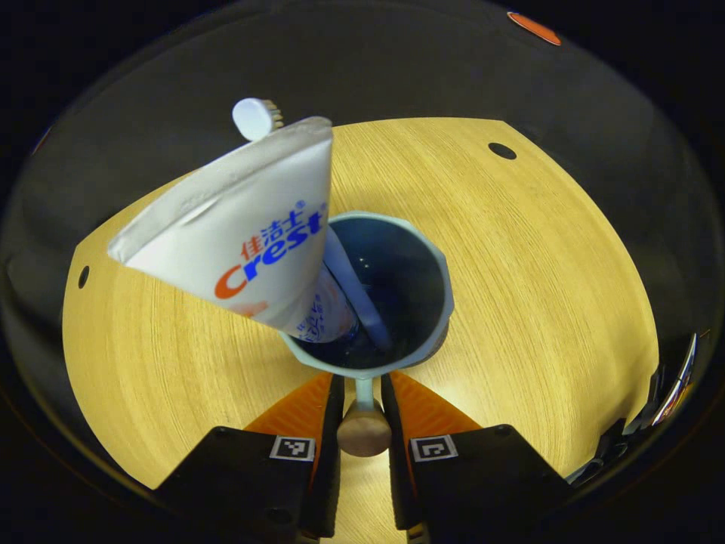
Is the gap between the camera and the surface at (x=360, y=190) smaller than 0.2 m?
No
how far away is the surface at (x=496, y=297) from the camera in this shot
The distance between the lens and the surface at (x=496, y=297) is 0.281 m.
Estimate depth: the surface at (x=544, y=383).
The range from the camera to the surface at (x=544, y=383) is 0.221 m.
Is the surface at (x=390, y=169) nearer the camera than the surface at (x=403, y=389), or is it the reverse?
In the depth comparison of the surface at (x=390, y=169) and the surface at (x=403, y=389), the closer one is the surface at (x=403, y=389).
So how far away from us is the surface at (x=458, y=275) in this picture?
Looking through the camera, the surface at (x=458, y=275) is about 0.288 m away.
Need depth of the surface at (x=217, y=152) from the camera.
The surface at (x=217, y=152) is at a depth of 0.290 m.
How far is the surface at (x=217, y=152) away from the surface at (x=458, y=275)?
Straight-line distance, the surface at (x=217, y=152) to the surface at (x=458, y=275): 0.417 m.
